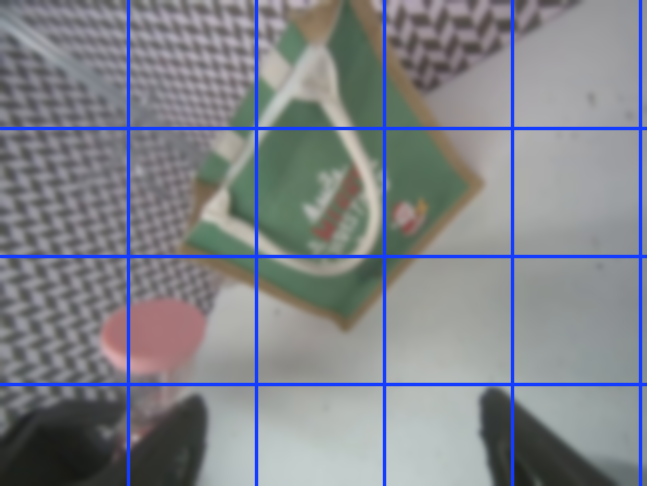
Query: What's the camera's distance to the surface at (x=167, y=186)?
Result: It's 78.3 cm away.
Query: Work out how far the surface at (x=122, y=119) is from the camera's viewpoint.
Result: Estimated at 71.9 cm.
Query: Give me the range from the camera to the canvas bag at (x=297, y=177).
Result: Somewhere near 24.1 cm.
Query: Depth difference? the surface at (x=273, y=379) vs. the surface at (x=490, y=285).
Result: 15.8 cm more distance.
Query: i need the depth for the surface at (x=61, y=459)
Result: Depth: 17.2 cm.
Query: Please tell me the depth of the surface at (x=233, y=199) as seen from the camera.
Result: Depth: 22.7 cm.
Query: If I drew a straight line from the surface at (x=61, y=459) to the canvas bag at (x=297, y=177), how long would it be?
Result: ~24.9 cm
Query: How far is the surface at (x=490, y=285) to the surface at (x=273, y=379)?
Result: ~34.0 cm
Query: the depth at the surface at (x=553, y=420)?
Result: The depth is 20.2 cm.
